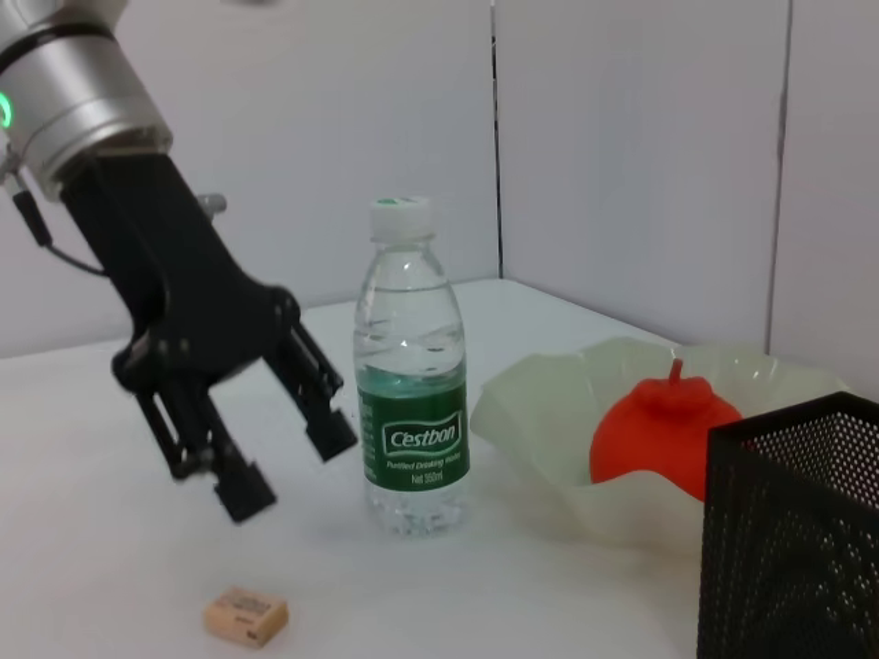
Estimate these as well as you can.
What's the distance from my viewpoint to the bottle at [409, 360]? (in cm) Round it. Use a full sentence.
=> From the lens, the bottle at [409, 360] is about 42 centimeters away.
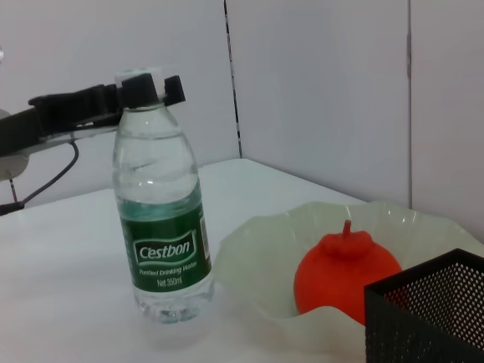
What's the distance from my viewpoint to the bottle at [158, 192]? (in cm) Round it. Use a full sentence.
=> From the lens, the bottle at [158, 192] is about 37 centimeters away.
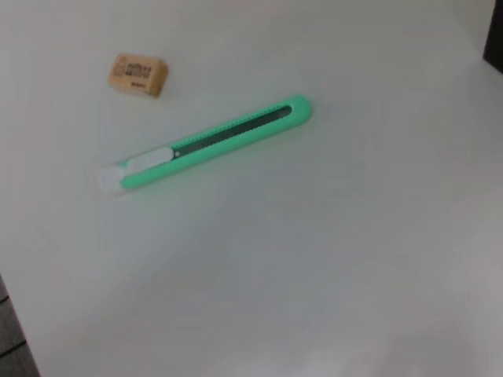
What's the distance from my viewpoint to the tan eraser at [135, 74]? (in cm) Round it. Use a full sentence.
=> From the lens, the tan eraser at [135, 74] is about 29 centimeters away.
